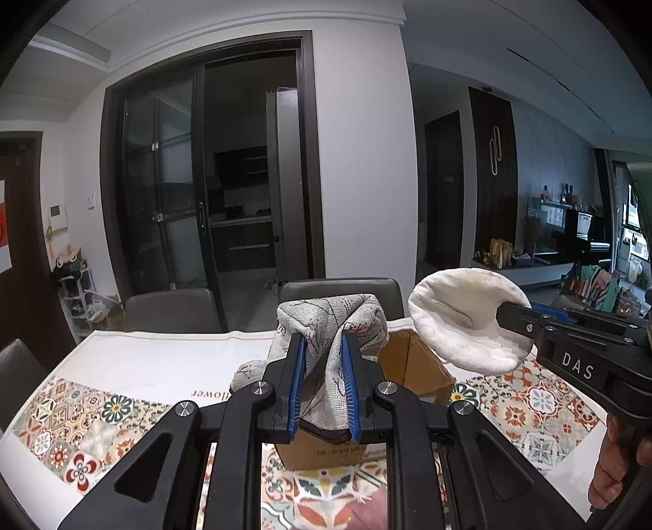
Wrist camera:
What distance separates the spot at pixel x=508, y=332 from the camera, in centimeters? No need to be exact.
14 centimeters
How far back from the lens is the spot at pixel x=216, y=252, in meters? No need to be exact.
3.30 meters
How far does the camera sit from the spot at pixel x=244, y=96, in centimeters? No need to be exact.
256 centimeters
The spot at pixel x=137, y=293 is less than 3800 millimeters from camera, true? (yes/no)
yes
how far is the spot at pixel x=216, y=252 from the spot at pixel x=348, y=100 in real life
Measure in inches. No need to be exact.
109 inches
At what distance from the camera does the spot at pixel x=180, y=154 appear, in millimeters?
1283 millimeters
